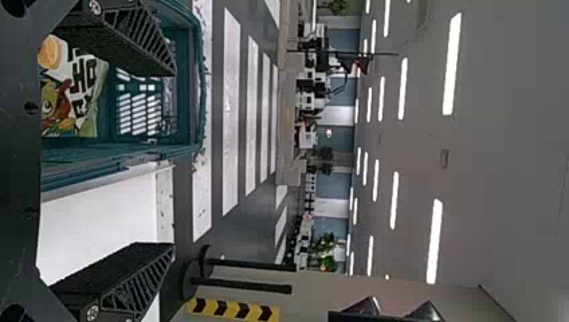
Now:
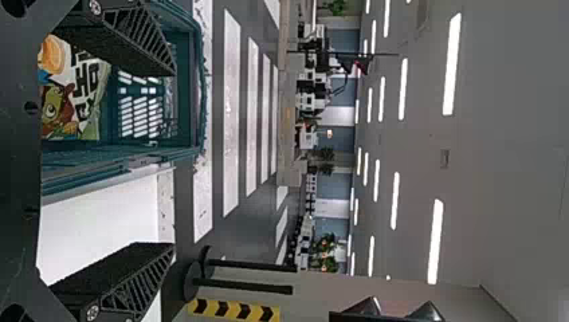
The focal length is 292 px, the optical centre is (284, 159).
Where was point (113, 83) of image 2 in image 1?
[111, 80]
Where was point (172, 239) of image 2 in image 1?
[171, 238]
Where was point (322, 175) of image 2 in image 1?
[322, 174]
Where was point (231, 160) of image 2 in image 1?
[230, 159]
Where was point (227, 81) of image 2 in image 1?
[227, 80]
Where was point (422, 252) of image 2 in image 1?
[421, 252]
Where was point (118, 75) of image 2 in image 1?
[117, 72]
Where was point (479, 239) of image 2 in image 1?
[479, 239]
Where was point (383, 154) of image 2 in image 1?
[382, 154]
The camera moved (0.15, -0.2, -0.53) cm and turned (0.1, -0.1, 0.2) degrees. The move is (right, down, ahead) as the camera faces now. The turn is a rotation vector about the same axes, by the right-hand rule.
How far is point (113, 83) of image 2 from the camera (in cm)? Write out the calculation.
In image 1: (111, 80)
Lens distortion: small
Without the rotation = (111, 80) rotated by (-0.1, 0.1, -0.2) degrees = (111, 81)
Parallax in x = 111 - 113 = -2 px, too small to triangulate
Depth by eye: about 47.7 cm
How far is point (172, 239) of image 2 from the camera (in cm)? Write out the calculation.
In image 1: (171, 238)
Lens distortion: small
Without the rotation = (171, 238) rotated by (-0.1, 0.1, -0.2) degrees = (172, 239)
Parallax in x = 172 - 172 = 0 px, too small to triangulate
Depth by eye: about 216.7 cm
